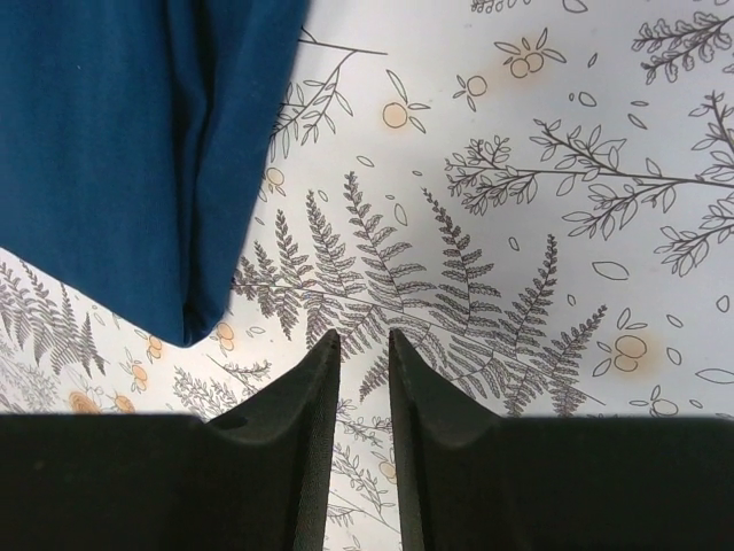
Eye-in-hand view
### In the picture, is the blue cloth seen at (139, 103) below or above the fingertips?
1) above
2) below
1

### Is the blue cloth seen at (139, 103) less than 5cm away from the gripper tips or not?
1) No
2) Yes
1

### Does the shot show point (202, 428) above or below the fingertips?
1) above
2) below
2

